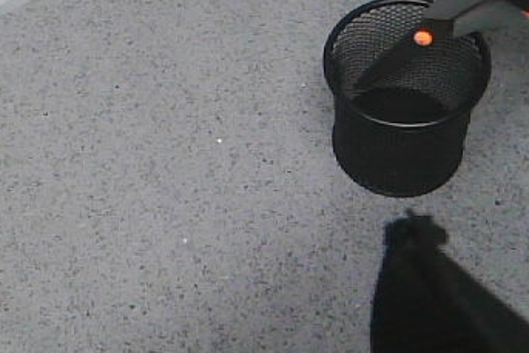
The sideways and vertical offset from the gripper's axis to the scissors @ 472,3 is 15.1 cm right and 3.6 cm down.
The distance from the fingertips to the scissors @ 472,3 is 32.1 cm.
